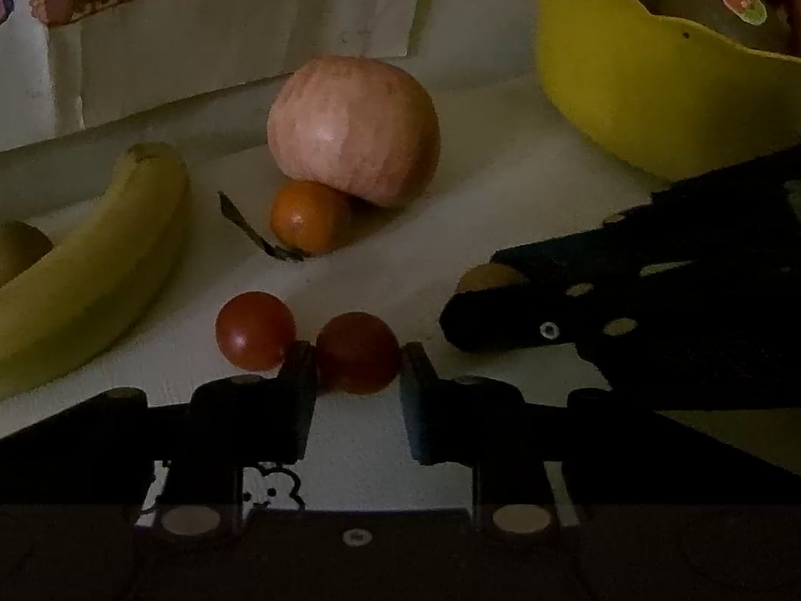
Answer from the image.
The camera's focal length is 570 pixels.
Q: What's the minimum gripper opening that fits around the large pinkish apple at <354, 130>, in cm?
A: 6.6
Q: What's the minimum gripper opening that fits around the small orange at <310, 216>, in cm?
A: 3.0
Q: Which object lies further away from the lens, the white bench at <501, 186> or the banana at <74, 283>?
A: white bench
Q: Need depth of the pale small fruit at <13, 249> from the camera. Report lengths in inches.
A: 6.8
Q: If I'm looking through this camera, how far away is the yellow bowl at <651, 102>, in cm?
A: 22.9
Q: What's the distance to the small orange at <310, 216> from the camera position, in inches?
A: 7.9
